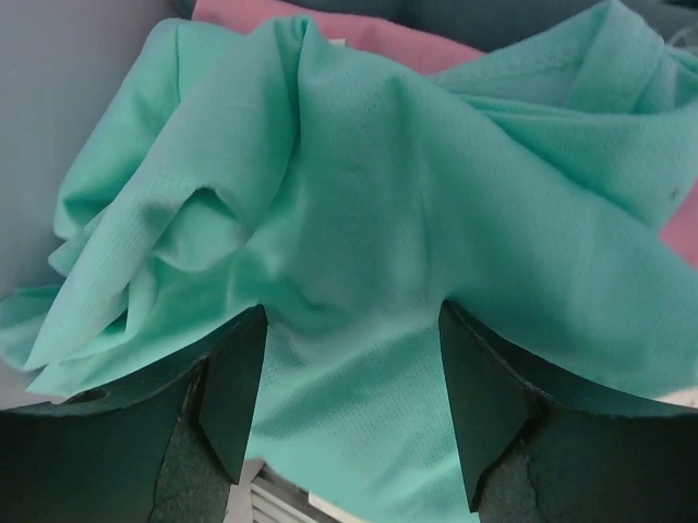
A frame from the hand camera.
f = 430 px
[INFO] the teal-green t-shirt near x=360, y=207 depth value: 12.7 cm.
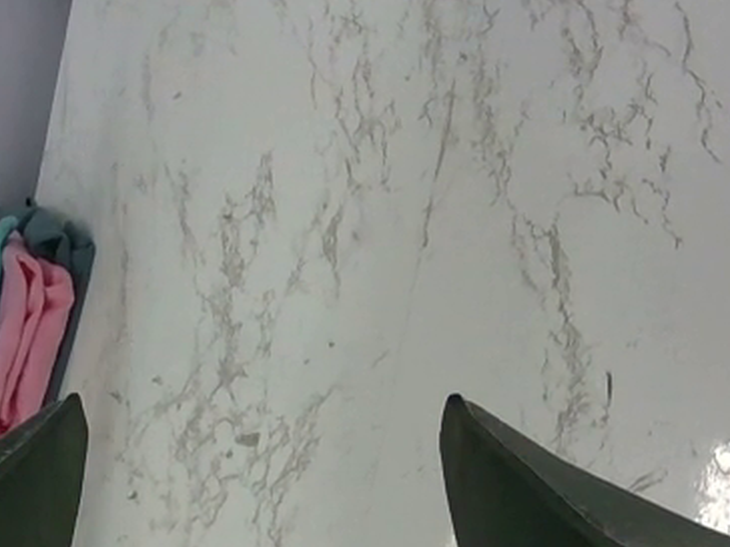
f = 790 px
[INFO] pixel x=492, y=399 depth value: 35.8 cm.
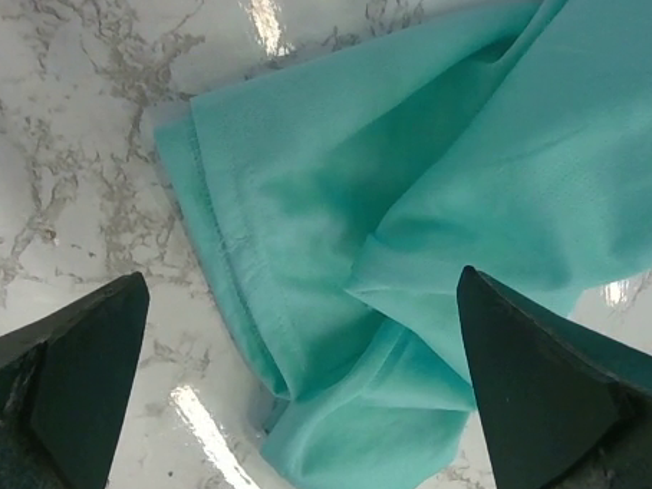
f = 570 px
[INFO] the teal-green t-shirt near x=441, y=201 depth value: 19.2 cm.
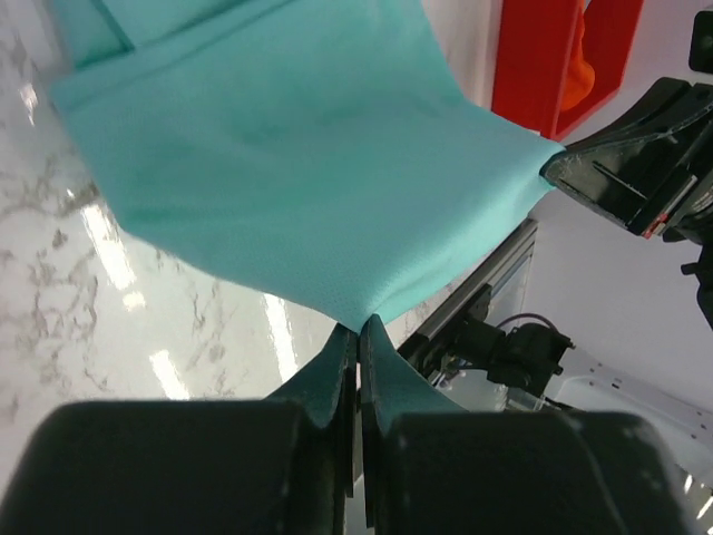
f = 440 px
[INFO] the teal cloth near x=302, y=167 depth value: 21.9 cm.
